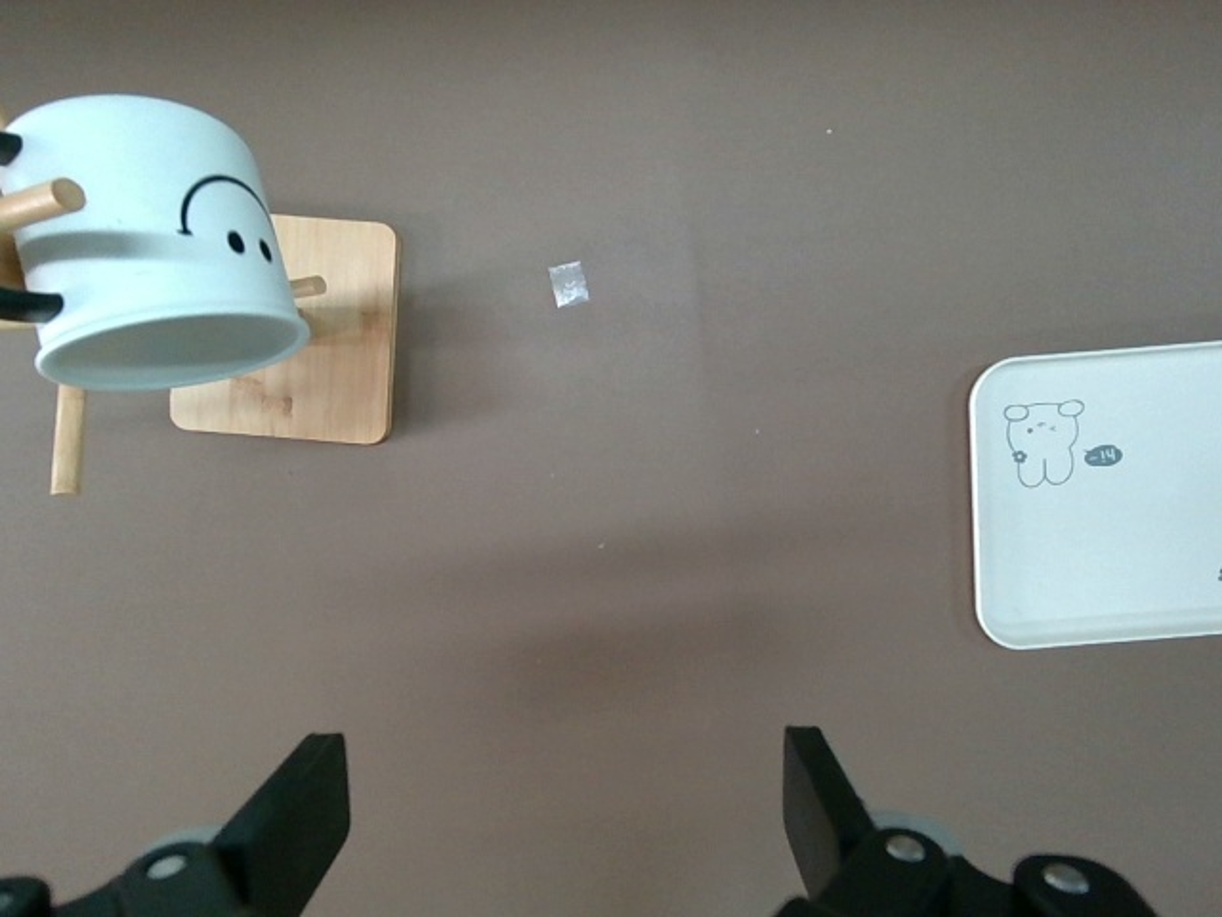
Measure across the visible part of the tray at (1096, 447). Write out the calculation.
Real span ≈ 21.9 cm
Edges: (1094, 352), (1104, 640)
Span in the image = sqrt((1104 - 1094)^2 + (640 - 352)^2) = 288 px
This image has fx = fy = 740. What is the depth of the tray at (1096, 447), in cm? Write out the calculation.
Distance = focal length * real span / span in the image = 740 * 21.9 / 288 = 56.3 cm
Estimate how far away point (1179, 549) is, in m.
0.556
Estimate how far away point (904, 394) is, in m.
0.546
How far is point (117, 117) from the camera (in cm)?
25.4
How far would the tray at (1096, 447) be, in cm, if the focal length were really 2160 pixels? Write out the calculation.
Distance = focal length * real span / span in the image = 2160 * 21.9 / 288 = 164.2 cm
